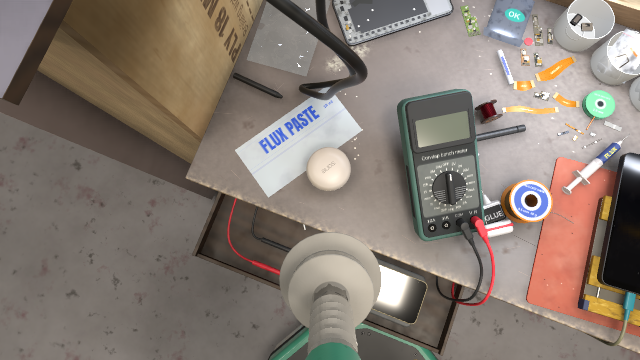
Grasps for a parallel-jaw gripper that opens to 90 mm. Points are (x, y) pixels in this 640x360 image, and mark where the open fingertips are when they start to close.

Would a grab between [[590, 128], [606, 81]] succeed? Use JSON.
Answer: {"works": false, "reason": "slips"}

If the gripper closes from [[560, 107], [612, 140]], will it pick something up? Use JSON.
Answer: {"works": false, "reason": "misses"}

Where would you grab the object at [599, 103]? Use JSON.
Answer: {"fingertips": [[571, 89], [623, 122]]}

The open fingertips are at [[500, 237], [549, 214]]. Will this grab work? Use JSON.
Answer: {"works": false, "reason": "slips"}

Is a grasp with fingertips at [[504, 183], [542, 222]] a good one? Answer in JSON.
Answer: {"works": true}

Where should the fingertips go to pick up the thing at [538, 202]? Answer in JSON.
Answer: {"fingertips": [[514, 175], [532, 230]]}

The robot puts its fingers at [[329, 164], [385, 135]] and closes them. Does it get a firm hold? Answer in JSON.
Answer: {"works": false, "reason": "finger_hits_object"}

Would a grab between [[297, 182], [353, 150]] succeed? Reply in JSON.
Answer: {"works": true}

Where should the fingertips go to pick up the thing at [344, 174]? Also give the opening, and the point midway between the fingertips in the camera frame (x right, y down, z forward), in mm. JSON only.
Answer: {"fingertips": [[299, 171], [357, 169]], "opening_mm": 74, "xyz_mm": [11, -12, 536]}

